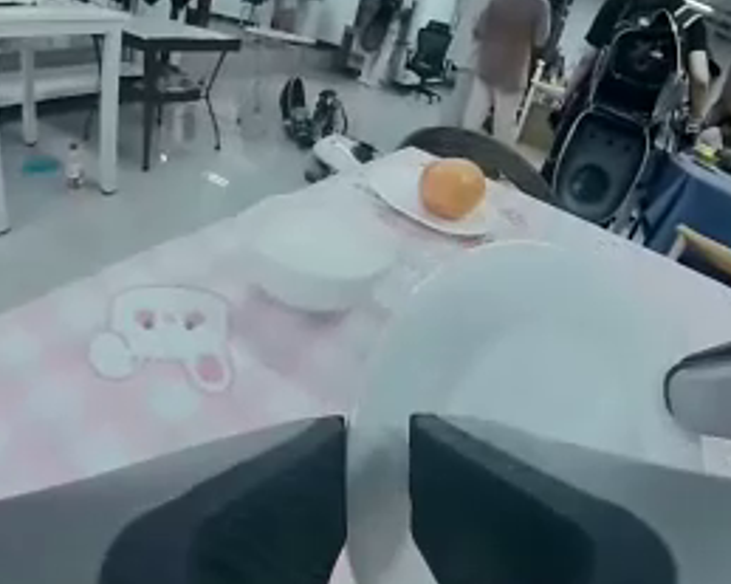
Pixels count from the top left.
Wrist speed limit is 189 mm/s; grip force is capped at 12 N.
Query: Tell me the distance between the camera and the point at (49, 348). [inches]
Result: 7.4 inches
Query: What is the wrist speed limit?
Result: 189 mm/s
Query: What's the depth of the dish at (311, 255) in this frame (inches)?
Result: 9.9 inches
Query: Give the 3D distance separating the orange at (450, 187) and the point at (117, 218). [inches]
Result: 61.9 inches
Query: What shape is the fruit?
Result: round
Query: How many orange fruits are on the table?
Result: just one
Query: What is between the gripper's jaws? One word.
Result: plate
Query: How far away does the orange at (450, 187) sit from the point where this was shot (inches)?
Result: 16.5 inches
